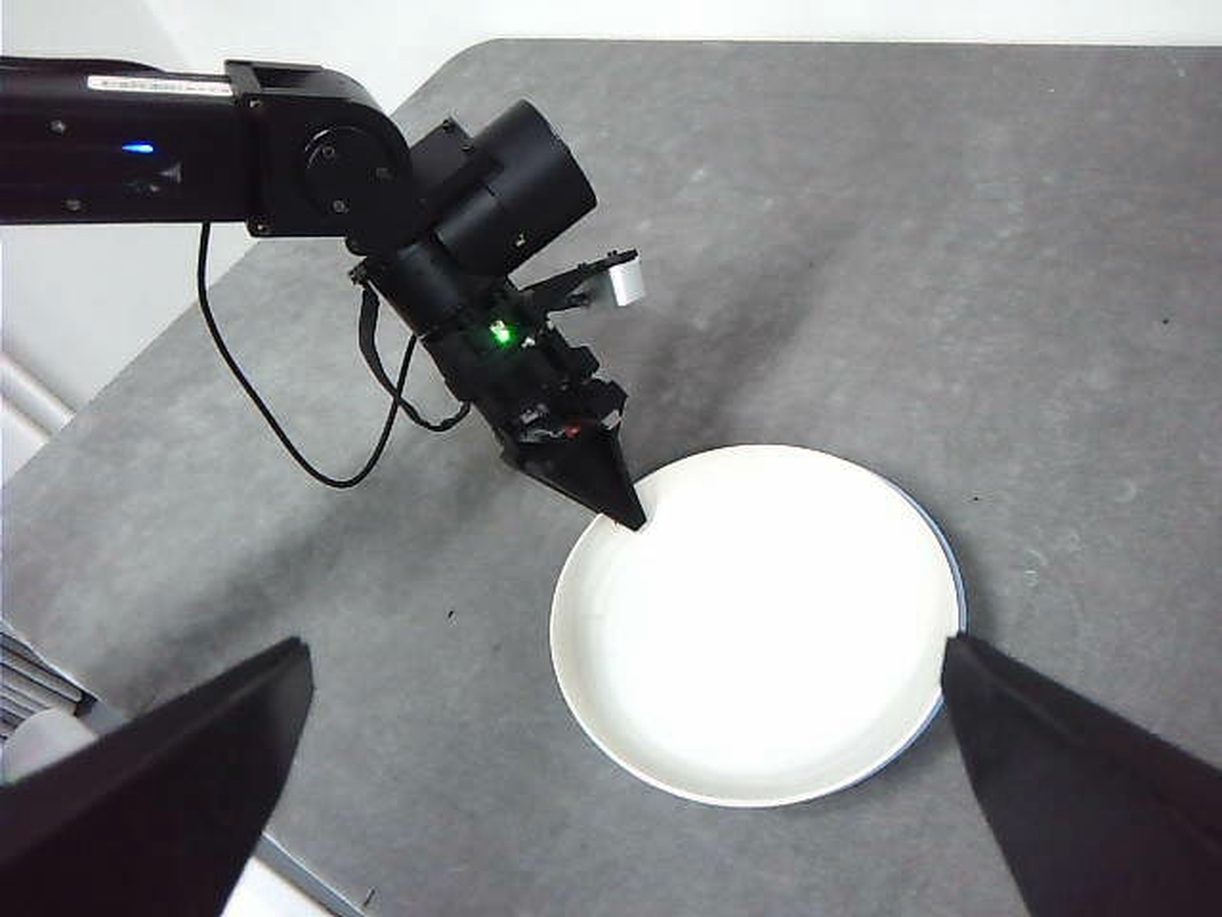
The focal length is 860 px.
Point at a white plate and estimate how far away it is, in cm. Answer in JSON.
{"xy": [749, 640], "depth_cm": 44.8}
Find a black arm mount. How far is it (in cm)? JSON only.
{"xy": [281, 148], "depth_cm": 34.3}
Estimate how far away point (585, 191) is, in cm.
41.1
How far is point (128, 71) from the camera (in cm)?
32.1
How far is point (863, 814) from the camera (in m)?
0.392
